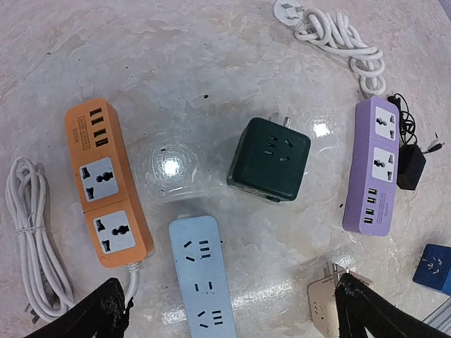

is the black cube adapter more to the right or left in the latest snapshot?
Right
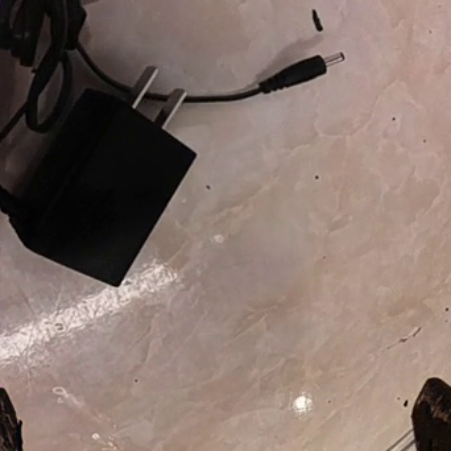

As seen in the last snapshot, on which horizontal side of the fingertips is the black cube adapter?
Left
